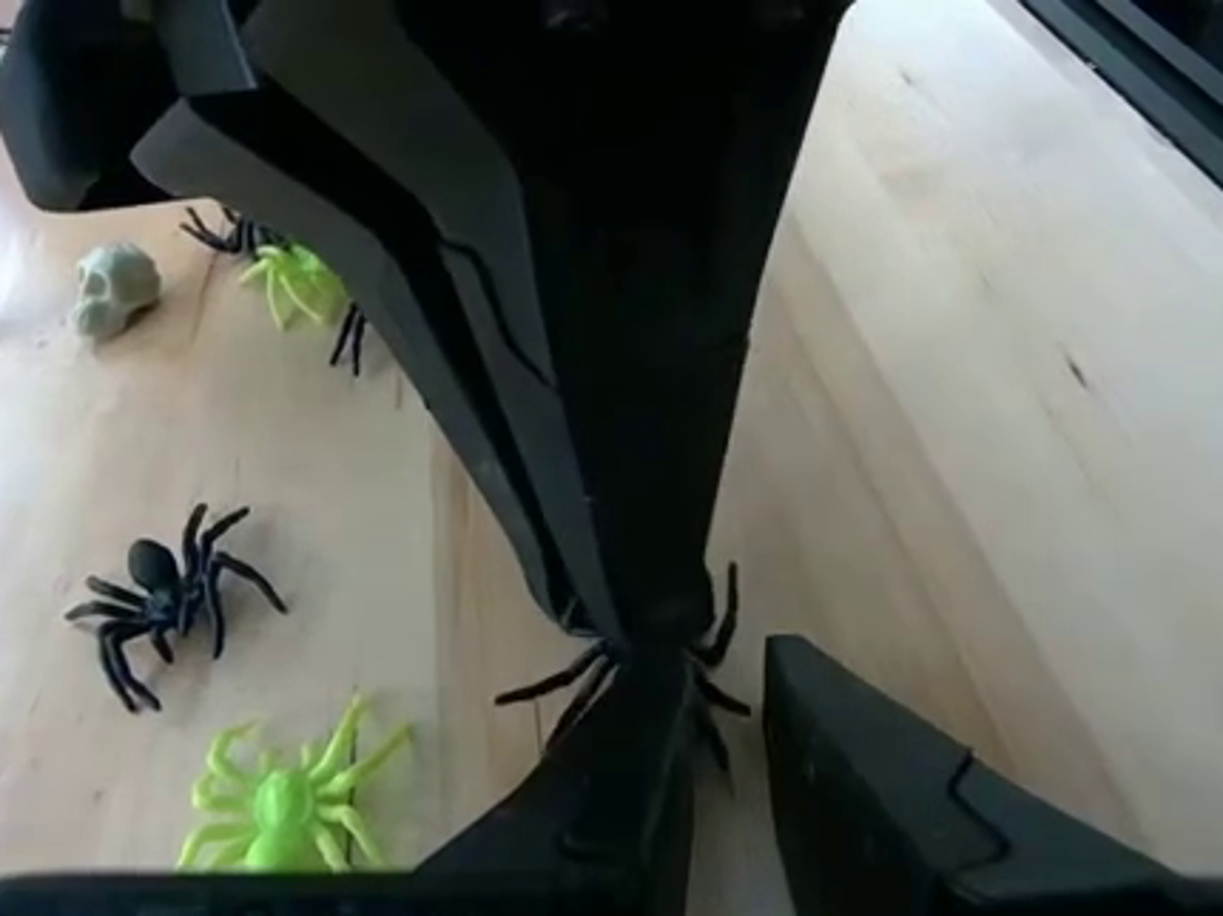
the pale skull max extent: 0.7 in
the pale skull z distance from camera: 6.8 in
